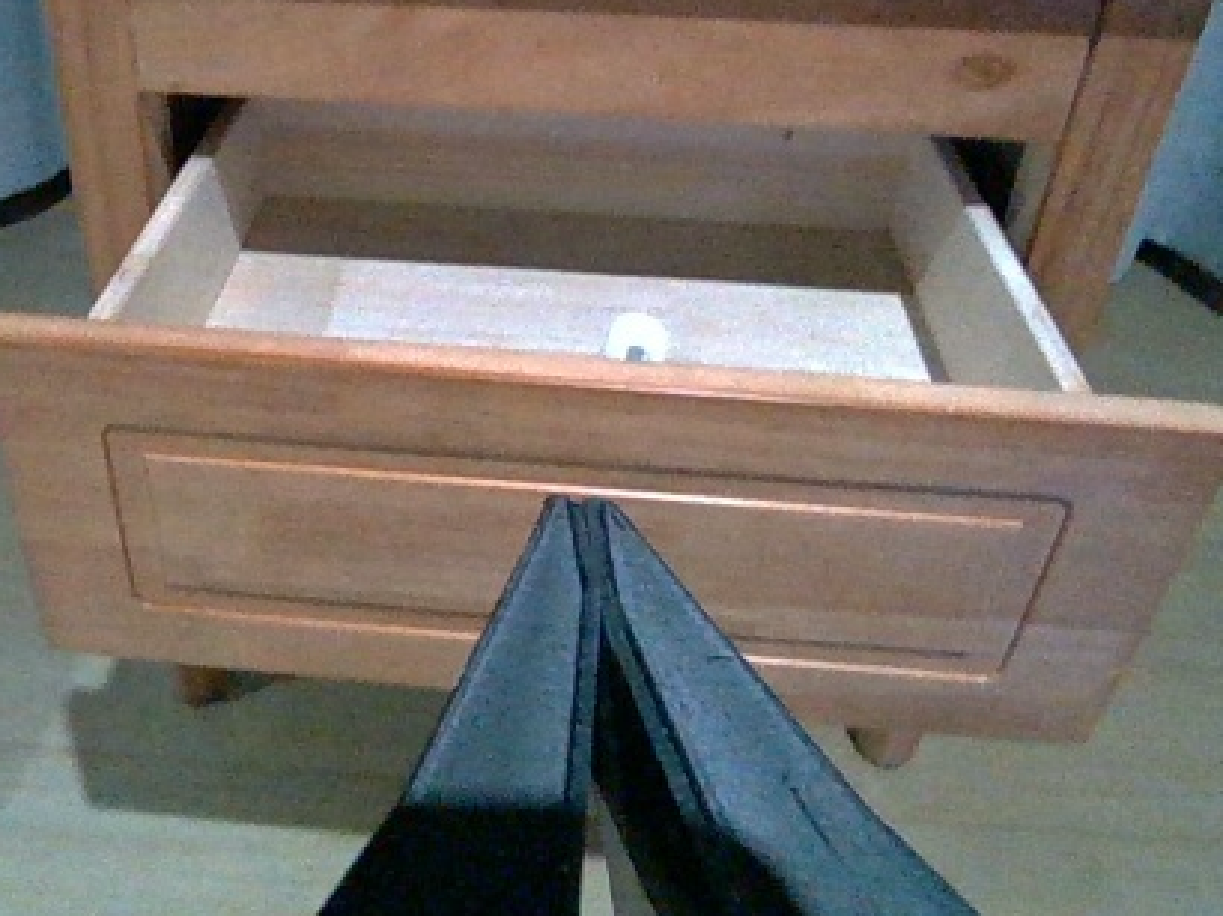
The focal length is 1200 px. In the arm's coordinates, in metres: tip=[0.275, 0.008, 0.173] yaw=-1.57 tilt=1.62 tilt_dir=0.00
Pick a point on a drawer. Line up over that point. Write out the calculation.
Drawer: at (287, 517)
Going straight down, the gripper lands: below the picture
Gap right in the picture ≈ -0.058 m
Gap up in the picture ≈ 0.227 m
Picture right, in the arm's axes = (cos(yaw), sin(yaw)) = (cos(-1.57), sin(-1.57)) = (0.001, -1.000)
Picture up, in the arm's axes = (-sin(yaw), cos(yaw)) = (1.000, 0.001)
Move = gap right * picture right + gap up * picture up = -0.058 * (0.001, -1.000) + 0.227 * (1.000, 0.001) = (0.227, 0.058) m
Goal = tip + move = (0.275, 0.008) + (0.227, 0.058) = (0.502, 0.066) m
Distance to move = sqrt(0.227^2 + 0.058^2) = 0.234 m
Lined up to begin with (within 0.02 m)? 0.234 >= 0.02, so no
